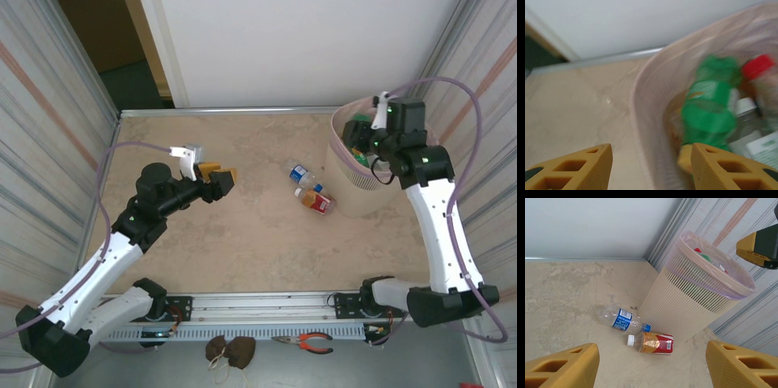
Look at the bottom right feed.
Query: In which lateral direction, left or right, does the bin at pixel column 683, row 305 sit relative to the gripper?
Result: right
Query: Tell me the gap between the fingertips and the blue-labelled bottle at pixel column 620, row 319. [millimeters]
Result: around 352 mm
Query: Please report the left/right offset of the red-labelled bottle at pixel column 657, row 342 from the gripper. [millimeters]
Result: 19 mm to the right
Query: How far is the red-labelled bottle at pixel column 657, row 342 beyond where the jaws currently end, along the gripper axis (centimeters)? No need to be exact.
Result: around 26 cm
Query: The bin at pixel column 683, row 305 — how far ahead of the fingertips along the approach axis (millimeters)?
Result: around 294 mm
